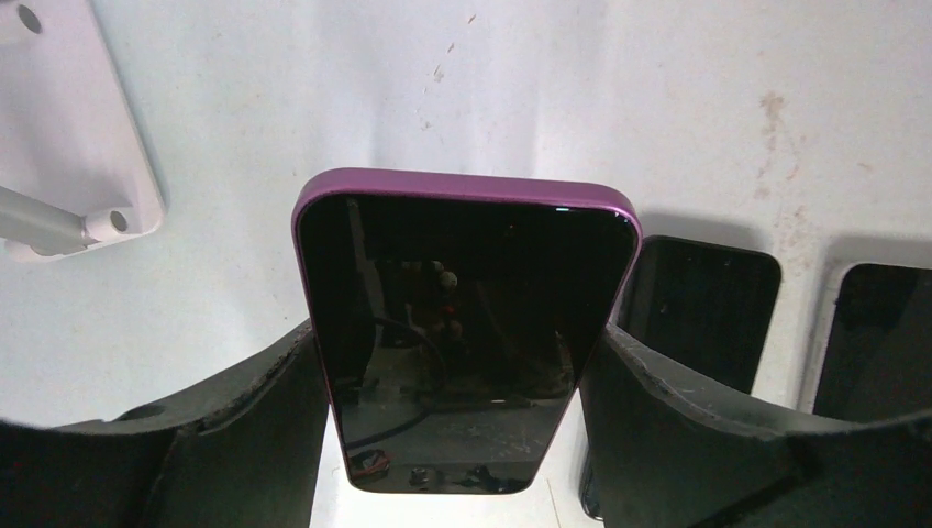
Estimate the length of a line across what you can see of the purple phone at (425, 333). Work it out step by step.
Actual size ≈ 6.9 cm
Opposite edges: (313, 326), (594, 344)
Apparent size = √((594 - 313)² + (344 - 326)²) = 282 px
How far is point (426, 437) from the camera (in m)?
0.144
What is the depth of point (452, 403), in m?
0.133
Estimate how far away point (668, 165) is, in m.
0.222
